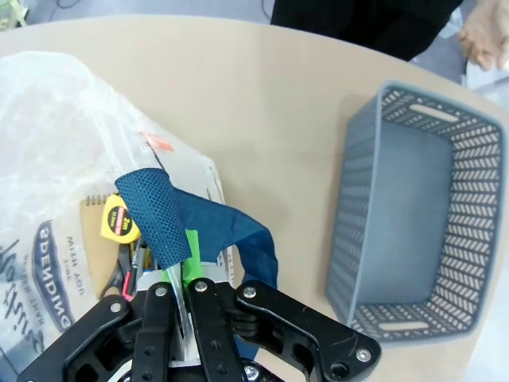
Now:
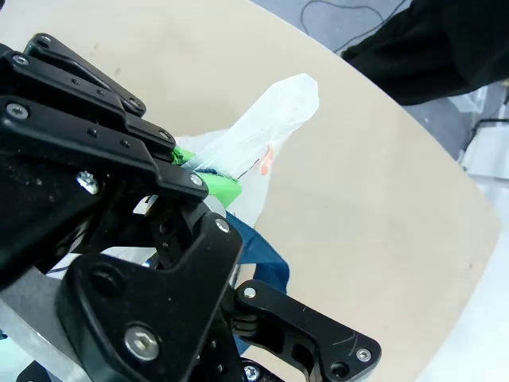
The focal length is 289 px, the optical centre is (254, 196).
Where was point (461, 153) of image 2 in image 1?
[463, 78]
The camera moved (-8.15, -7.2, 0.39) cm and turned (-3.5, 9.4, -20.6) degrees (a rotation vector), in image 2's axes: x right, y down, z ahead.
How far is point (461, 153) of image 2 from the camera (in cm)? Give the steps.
Same point in image 1: (463, 78)
Lens distortion: too large to triangulate
Depth ≈ 139.8 cm
